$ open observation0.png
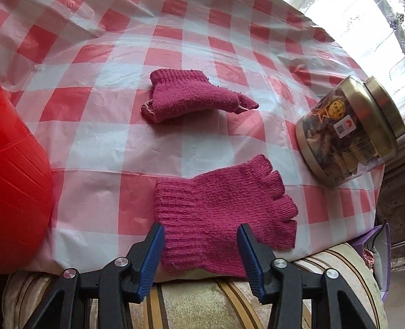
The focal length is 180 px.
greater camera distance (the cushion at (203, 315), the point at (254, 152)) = point at (254, 152)
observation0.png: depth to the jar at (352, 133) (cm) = 17.4
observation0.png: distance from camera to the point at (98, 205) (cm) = 13.3
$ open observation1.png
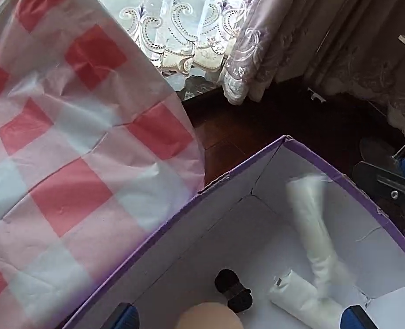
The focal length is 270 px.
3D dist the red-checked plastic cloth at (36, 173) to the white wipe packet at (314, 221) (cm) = 29.1
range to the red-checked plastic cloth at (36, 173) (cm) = 21.1
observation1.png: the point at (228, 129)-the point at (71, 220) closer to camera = point at (71, 220)
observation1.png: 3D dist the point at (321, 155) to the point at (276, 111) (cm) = 32.6
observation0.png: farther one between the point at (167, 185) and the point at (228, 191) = point at (228, 191)
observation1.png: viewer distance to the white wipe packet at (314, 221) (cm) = 28.5
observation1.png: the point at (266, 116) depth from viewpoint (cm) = 132.4
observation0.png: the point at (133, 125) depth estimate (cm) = 17.7
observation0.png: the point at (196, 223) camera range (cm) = 13.8
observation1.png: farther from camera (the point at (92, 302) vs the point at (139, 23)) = point at (139, 23)
